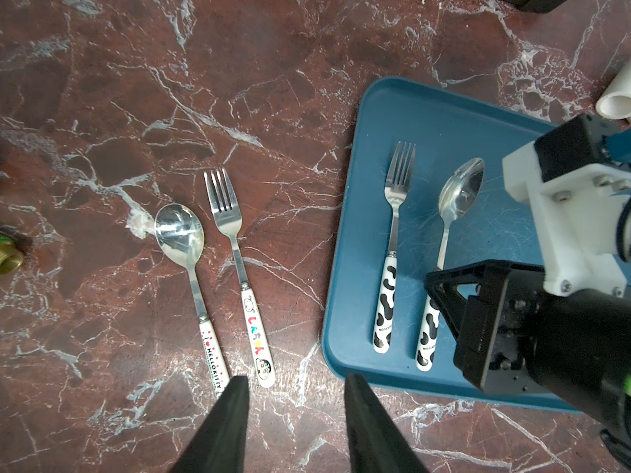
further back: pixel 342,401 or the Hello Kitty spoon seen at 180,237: pixel 342,401
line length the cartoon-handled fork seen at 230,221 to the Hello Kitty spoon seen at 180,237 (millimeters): 43
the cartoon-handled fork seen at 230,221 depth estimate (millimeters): 230
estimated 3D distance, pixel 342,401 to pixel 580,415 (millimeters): 274
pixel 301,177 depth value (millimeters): 248
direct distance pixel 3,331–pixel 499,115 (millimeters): 483
